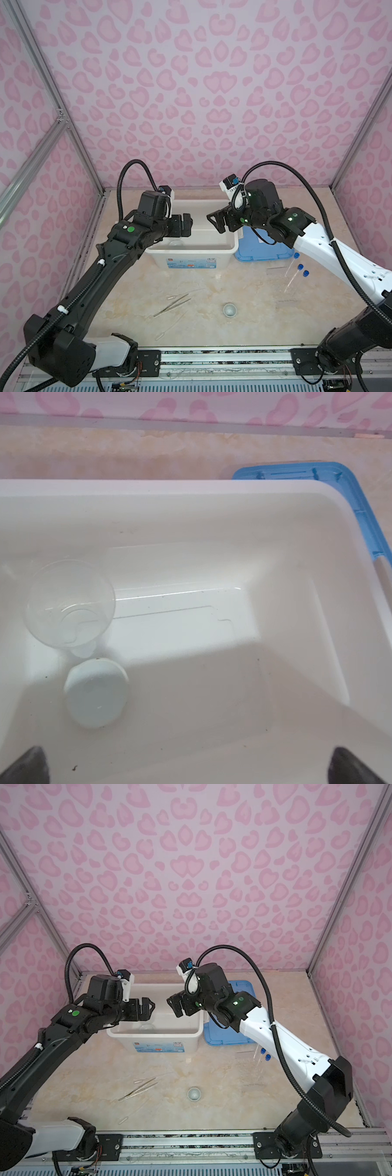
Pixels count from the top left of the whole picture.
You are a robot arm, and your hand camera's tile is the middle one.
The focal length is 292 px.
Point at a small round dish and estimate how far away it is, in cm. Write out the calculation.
Location: (97, 693)
Edges: (64, 696), (129, 690)
Size in the image = √((129 - 64)² + (696 - 690)²) = 65 px
True size ≈ 6.6 cm
Depth = focal length · true size / size in the image = 292 · 6.6 / 65 = 29.6 cm
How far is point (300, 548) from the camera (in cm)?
30.2
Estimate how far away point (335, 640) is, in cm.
27.2
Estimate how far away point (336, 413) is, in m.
0.557
